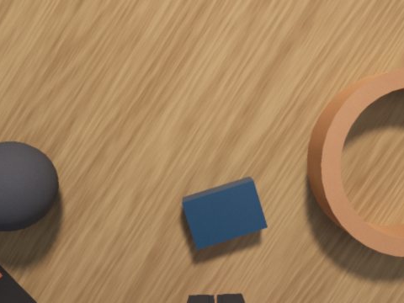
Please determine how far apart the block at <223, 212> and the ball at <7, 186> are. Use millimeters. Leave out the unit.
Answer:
101
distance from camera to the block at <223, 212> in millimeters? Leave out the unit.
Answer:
198
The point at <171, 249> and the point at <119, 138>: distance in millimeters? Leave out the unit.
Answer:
67
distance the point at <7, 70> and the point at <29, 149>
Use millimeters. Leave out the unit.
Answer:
51
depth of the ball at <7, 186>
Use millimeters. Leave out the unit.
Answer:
168
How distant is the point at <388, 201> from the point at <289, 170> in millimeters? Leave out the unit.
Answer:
59
